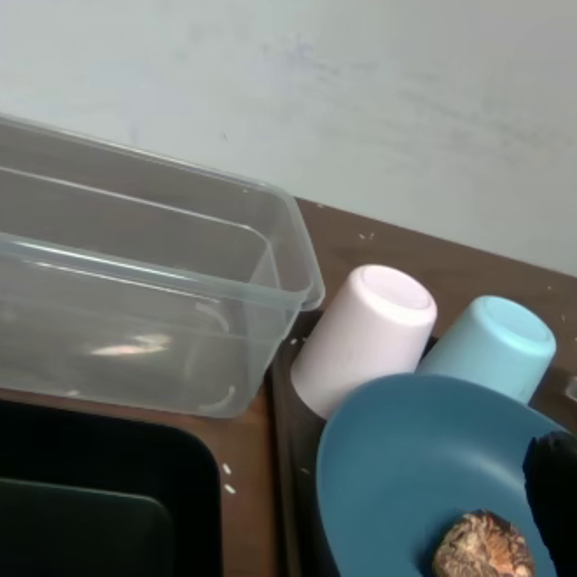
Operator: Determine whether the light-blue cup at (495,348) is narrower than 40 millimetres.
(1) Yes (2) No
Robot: 2
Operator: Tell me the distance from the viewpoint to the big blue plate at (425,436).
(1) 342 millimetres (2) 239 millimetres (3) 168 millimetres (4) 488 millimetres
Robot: 1
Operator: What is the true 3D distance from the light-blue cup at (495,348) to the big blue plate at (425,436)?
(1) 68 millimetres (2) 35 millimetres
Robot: 1
